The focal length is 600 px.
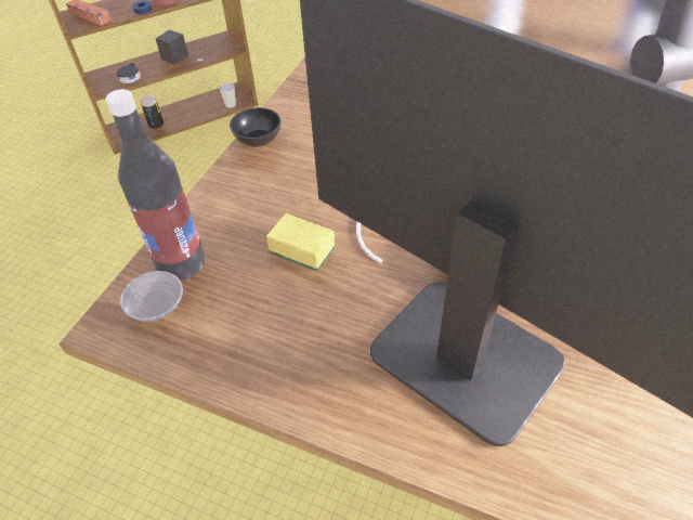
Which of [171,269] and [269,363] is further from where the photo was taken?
[171,269]

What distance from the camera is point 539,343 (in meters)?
0.809

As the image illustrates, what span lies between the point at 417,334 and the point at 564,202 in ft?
1.131

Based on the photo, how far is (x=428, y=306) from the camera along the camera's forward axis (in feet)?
2.809

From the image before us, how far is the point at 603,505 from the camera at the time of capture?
26.72 inches

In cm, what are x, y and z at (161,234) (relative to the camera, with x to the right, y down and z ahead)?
(-25.8, -3.6, 83.9)

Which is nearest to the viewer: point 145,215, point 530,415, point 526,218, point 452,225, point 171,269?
point 526,218

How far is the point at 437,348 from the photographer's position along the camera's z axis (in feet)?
2.565

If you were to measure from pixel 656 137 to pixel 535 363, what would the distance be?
16.43 inches

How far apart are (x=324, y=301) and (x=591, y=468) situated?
0.409 meters

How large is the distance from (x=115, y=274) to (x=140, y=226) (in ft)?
4.436

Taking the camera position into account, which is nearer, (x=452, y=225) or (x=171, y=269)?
(x=452, y=225)

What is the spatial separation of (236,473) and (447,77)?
4.458 feet

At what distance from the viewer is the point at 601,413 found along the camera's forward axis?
751 mm

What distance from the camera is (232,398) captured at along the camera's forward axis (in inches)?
30.83

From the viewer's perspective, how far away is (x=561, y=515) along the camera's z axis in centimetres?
67.3

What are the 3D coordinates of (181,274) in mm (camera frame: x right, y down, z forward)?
(-249, 22, 907)

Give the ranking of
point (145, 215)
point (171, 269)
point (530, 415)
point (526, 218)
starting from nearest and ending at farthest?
point (526, 218) < point (530, 415) < point (145, 215) < point (171, 269)

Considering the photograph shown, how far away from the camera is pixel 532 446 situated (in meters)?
0.726

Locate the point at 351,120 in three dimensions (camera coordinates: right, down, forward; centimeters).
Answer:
(0.5, -15.3, 66.2)

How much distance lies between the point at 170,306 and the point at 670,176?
0.672 metres

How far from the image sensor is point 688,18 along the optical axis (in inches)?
35.56
